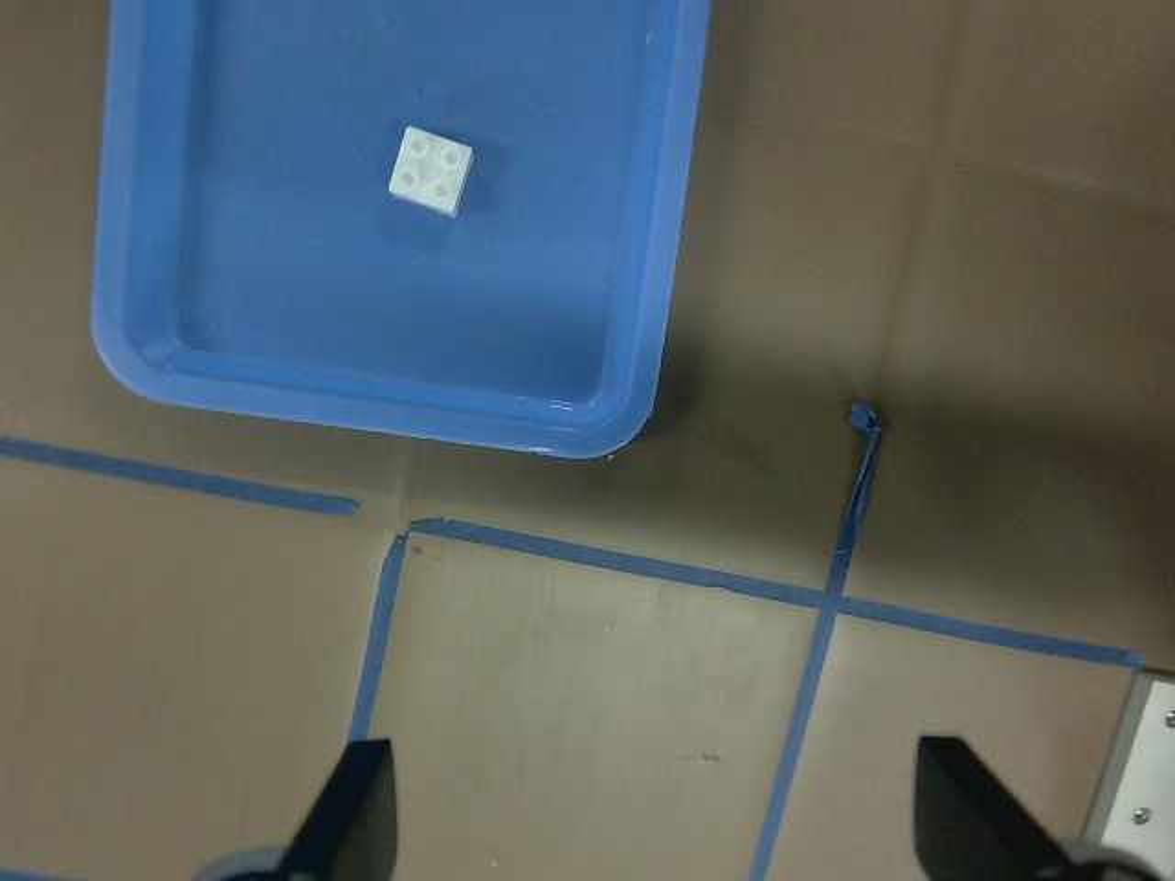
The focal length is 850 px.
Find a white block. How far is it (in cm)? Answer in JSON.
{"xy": [430, 173], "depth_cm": 40.5}
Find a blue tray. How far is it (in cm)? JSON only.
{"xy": [267, 285], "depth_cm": 42.4}
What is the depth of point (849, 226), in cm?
44.6
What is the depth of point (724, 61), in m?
0.429
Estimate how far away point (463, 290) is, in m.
0.433
